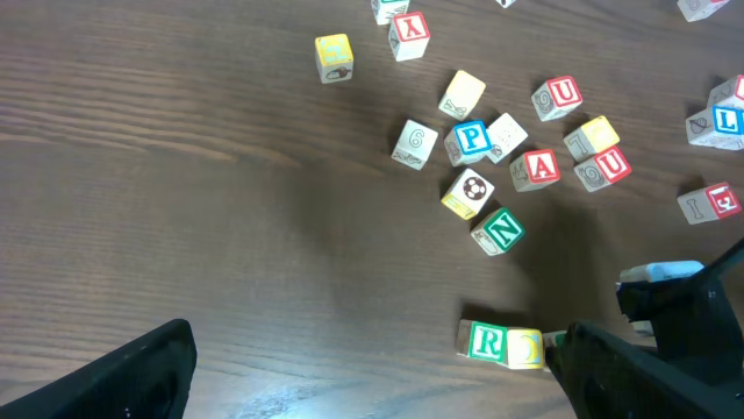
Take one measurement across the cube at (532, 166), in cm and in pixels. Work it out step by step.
Physical size ≈ 3.6 cm
Opposite edges: (529, 152), (539, 189)
Size in the image = √((539 − 529)² + (189 − 152)²) = 38 px
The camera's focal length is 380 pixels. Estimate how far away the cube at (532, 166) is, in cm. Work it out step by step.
Depth = focal length × physical size ÷ size in the image = 380 × 3.6 ÷ 38 = 36.0 cm
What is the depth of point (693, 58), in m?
0.432
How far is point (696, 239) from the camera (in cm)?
37.8
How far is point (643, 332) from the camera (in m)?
0.224
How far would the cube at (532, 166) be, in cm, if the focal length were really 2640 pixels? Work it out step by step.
Depth = focal length × physical size ÷ size in the image = 2640 × 3.6 ÷ 38 = 250.1 cm
